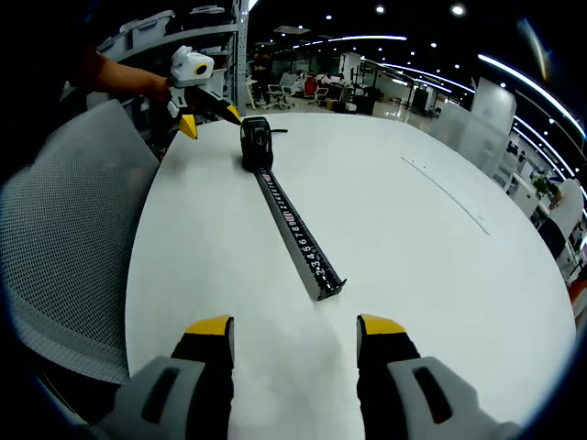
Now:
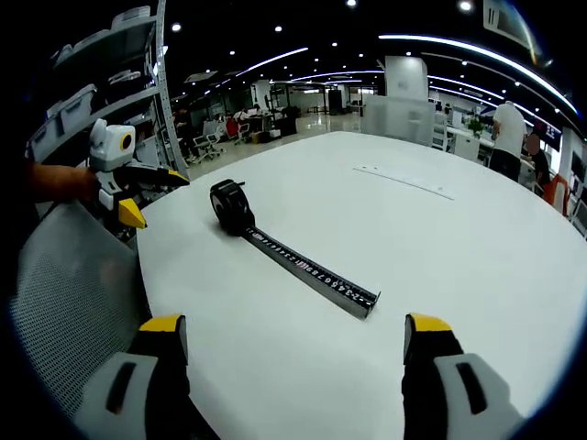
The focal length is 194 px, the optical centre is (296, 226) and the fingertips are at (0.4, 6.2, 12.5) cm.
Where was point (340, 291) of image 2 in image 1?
[307, 259]
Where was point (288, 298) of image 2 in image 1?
[260, 243]
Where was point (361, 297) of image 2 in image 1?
[325, 276]
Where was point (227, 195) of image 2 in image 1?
[253, 129]
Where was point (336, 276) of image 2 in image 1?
[313, 241]
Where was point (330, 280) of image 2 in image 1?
[305, 242]
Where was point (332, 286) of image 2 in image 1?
[303, 249]
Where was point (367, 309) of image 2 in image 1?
[322, 292]
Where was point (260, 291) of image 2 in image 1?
[237, 225]
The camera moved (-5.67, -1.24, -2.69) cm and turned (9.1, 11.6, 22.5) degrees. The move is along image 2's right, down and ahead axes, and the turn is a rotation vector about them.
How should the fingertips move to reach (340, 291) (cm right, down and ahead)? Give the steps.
Match in image 1: (307, 259)
Lens distortion: small
Corrected for the turn = (307, 259) rotated by (-9.1, -11.6, -22.5) degrees = (287, 292)
Parallax in x = 287 - 340 = -53 px
Pixels from centre = 287 - 296 = -9 px
Depth = (focal length · move right - pixels from centre · move ahead) / parallax = (194 · (-5.67) - (-9) · (-2.69)) / (-53) = (-1099.98 - 24.21) / (-53) = -1124.19 / (-53) = 21.2 cm
Right of the camera ≈ 5.0 cm
Down from the camera ≈ 7.5 cm
From the fingertips = (right, down, depth) - fingertips = (5.0, 7.5, 21.2) - (0.4, 6.2, 12.5) = (4.6, 1.3, 8.7) cm
Between the fingers? no
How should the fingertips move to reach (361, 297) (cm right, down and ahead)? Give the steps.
Match in image 1: (325, 276)
Lens distortion: too large to triangulate
Depth by eye ≈ 19.0 cm
Right of the camera ≈ 6.9 cm
Down from the camera ≈ 7.6 cm
From the fingertips = (right, down, depth) - fingertips = (6.9, 7.6, 19.0) - (0.4, 6.2, 12.5) = (6.5, 1.4, 6.5) cm
Between the fingers? no
